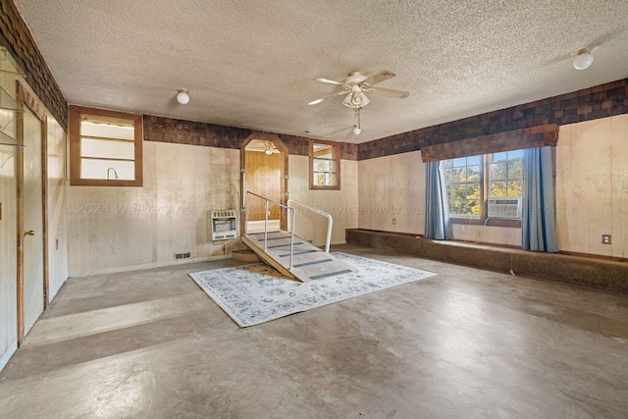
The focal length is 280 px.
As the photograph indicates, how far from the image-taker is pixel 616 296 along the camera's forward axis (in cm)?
359

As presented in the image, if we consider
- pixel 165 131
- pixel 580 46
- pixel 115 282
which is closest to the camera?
pixel 580 46

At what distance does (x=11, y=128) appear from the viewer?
7.51ft

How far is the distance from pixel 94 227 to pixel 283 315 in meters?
3.98

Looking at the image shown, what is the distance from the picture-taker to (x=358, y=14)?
246 cm

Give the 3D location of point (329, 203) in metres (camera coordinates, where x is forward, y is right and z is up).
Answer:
(7.71, 0.41, 0.16)

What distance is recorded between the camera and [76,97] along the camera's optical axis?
4.42 metres

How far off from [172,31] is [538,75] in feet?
14.3

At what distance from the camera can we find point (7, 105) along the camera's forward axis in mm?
2098

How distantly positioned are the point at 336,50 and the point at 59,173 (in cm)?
425

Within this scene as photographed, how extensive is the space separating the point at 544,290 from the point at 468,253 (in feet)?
5.08

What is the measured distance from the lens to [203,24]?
258cm

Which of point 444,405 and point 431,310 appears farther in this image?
point 431,310

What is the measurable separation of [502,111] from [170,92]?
5612mm

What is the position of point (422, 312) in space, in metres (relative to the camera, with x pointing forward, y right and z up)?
(3.12, 1.19, -1.13)

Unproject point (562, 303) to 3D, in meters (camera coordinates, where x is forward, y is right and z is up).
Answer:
(3.35, 2.93, -1.11)

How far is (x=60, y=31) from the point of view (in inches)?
106

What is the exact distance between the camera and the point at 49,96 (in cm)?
349

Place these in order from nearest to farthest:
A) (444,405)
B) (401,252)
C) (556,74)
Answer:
(444,405), (556,74), (401,252)

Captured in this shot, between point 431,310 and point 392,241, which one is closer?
point 431,310

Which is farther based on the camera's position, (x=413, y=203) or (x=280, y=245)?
(x=413, y=203)

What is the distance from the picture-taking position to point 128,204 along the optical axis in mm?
5141

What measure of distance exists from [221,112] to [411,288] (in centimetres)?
437
